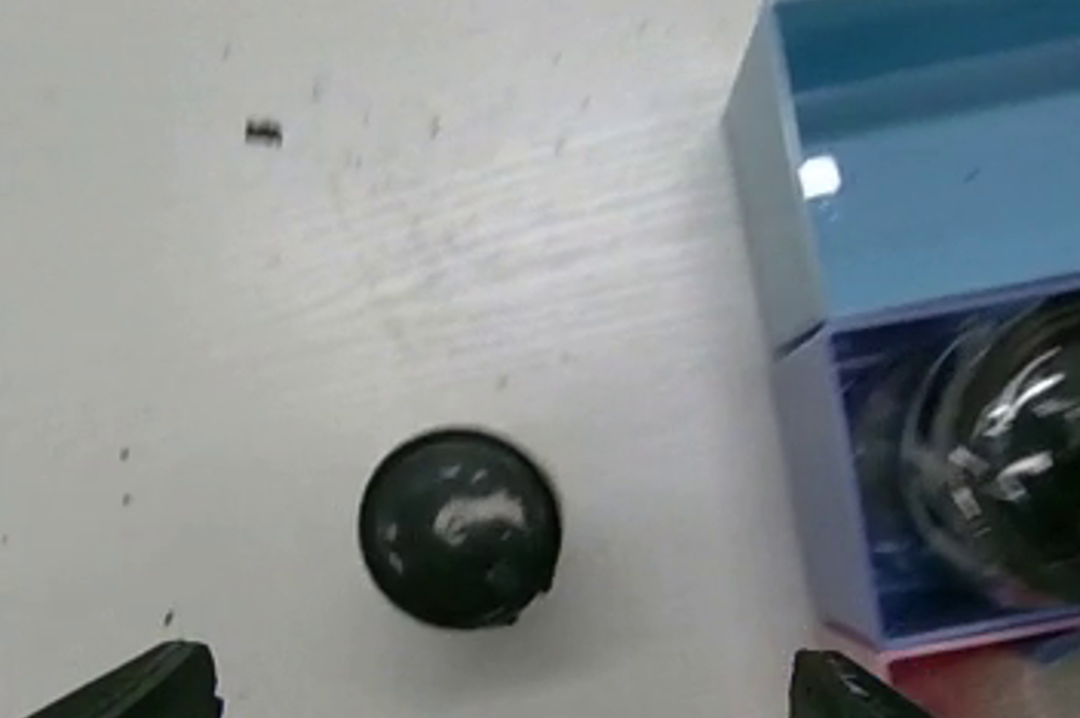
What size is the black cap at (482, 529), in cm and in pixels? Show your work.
Real span ~ 4.0 cm
Opposite edges: (360, 529), (559, 529)
Apparent span = 559 - 360 = 199 px
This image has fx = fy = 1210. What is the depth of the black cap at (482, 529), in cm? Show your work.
Depth = focal length * real span / apparent span = 1210 * 4.0 / 199 = 24.3 cm
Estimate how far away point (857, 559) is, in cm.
27.3
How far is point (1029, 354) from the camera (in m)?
0.225
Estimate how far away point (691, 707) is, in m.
0.345
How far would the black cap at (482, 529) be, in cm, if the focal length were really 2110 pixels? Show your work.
Depth = focal length * real span / apparent span = 2110 * 4.0 / 199 = 42.4 cm
